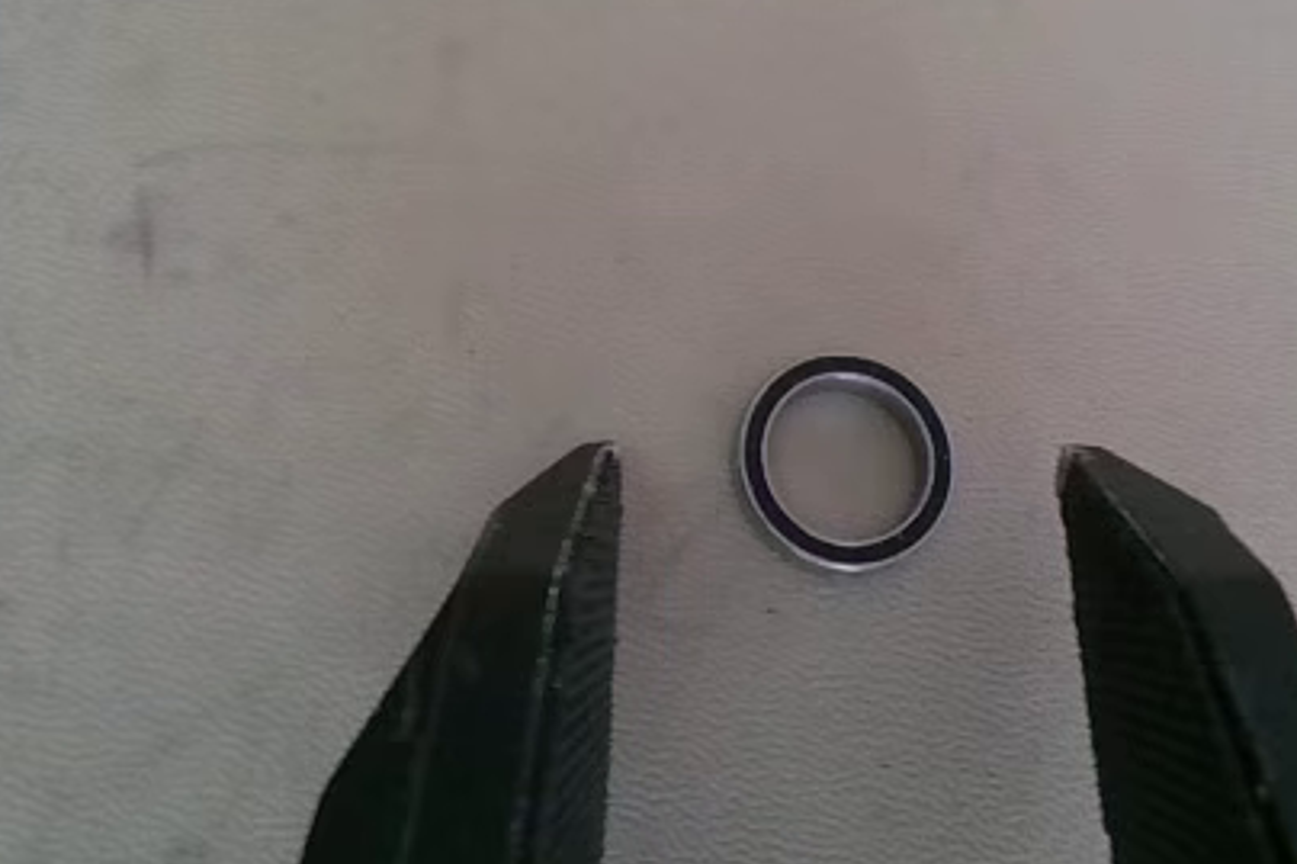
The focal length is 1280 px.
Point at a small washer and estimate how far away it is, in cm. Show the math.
Position in the image: (833, 370)
Endpoints: (845, 358), (845, 570)
Apparent size = 570 - 358 = 212 px
True size ≈ 1.9 cm
Distance = focal length × true size / apparent size = 1280 × 1.9 / 212 = 11.5 cm
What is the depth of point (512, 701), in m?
0.072
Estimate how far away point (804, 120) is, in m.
0.126
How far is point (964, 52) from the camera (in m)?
0.131
